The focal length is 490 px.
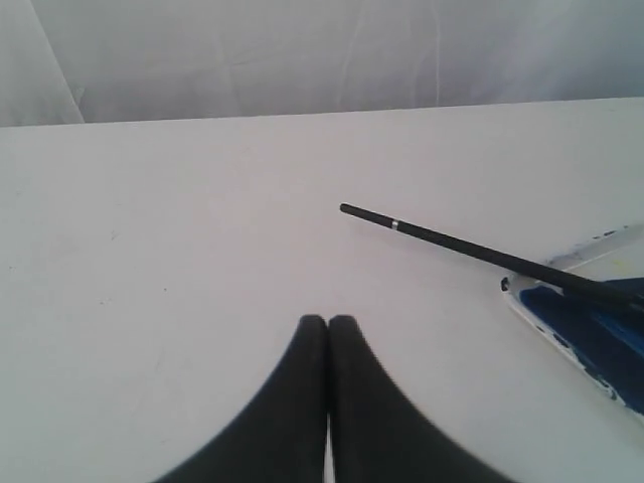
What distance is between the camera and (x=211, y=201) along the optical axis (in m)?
0.554

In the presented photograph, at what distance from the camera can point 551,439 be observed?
29.3cm

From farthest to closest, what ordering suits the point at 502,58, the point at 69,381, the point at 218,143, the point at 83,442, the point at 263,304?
the point at 502,58 → the point at 218,143 → the point at 263,304 → the point at 69,381 → the point at 83,442

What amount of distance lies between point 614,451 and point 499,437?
6.2 centimetres

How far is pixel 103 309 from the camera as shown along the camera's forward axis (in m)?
0.419

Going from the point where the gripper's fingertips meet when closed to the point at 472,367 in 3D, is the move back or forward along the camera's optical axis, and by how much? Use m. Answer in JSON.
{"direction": "forward", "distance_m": 0.220}

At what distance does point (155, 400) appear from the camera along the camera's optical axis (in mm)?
337

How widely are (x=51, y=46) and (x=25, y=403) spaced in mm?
620

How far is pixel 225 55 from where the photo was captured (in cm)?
77.1

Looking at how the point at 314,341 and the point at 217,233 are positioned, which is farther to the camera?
the point at 217,233

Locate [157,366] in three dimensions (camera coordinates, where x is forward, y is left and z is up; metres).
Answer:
(0.362, 0.119, -0.107)

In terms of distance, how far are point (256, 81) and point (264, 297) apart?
18.75 inches

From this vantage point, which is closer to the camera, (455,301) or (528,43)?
(455,301)

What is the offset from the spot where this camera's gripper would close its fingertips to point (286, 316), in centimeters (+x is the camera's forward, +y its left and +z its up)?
(27.4, 3.0, -4.6)

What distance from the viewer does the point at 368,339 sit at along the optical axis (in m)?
0.367

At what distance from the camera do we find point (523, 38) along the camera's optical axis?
0.733 m

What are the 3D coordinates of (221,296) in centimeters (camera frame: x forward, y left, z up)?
(42.1, 8.4, -6.6)

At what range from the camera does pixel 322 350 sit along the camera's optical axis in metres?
0.096

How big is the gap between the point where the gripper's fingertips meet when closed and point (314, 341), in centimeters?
2.1

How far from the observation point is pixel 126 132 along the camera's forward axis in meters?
0.749

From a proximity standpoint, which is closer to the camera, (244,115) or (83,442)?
(83,442)

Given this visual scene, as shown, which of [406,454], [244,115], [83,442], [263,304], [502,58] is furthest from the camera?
[244,115]

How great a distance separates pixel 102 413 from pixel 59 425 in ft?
0.087

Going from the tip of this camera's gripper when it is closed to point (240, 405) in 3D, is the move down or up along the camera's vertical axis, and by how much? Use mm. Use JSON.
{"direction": "down", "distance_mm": 91}

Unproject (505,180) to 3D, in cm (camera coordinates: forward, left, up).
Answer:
(54.2, -20.1, 4.2)

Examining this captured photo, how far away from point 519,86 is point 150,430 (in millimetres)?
705

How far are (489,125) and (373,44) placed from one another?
0.712 ft
